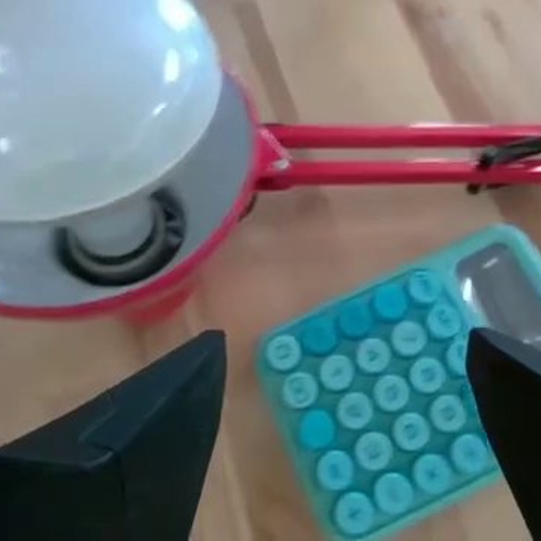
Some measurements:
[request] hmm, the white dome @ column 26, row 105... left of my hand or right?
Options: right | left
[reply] left
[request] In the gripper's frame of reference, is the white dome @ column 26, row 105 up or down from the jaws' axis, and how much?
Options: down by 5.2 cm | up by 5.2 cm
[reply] up by 5.2 cm
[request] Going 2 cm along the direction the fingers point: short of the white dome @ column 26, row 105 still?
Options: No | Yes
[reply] Yes
